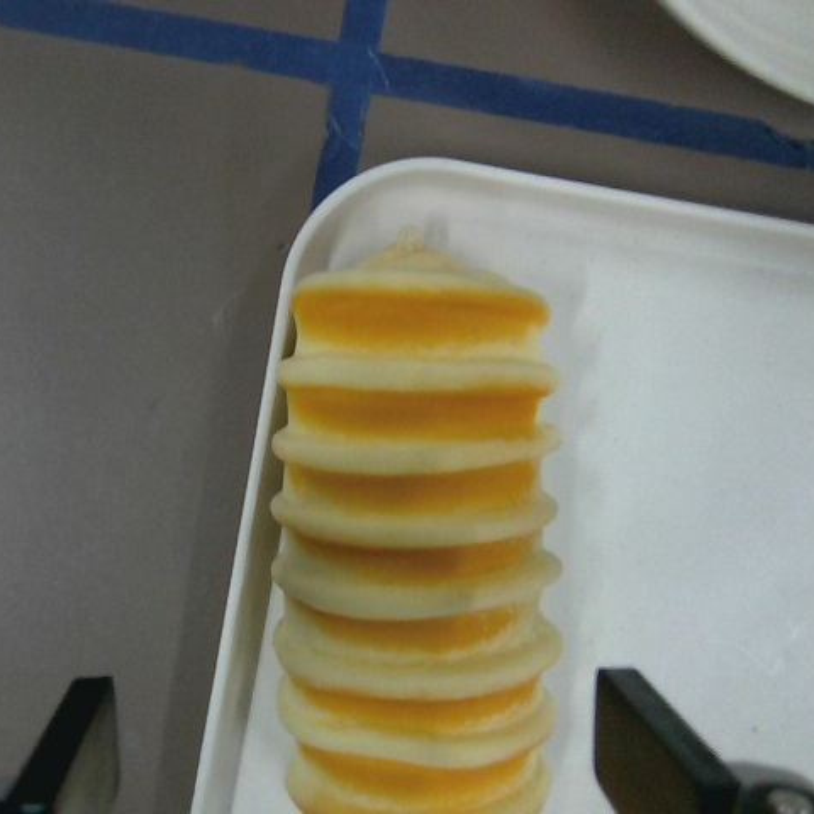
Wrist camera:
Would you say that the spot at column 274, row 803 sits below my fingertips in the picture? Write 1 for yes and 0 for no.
1.
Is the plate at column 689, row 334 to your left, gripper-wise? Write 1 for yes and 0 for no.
0
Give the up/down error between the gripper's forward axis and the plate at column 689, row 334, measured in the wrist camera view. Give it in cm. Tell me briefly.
That's 7 centimeters up, gripper frame.
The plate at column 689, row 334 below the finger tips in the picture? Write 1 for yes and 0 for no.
0.
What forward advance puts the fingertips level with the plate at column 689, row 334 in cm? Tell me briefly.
The plate at column 689, row 334 is 5 centimeters ahead.
